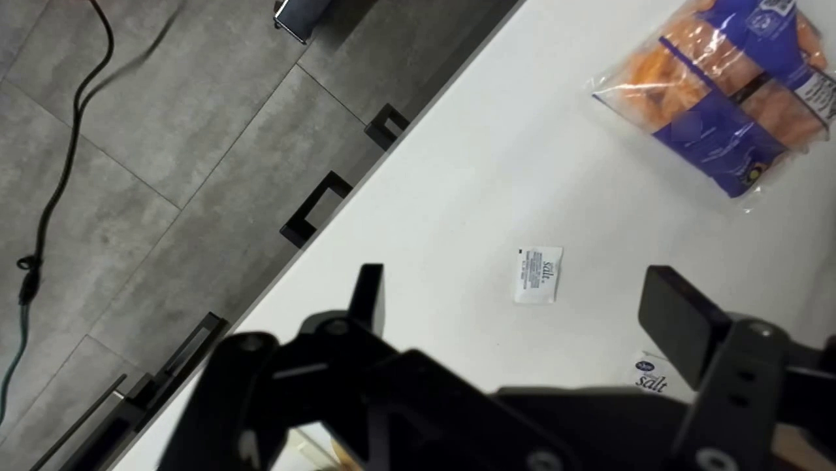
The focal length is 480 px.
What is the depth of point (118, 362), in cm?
130.5
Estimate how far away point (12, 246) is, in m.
1.19
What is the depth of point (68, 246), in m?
1.19
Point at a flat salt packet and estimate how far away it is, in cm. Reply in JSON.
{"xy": [539, 273], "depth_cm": 29.1}
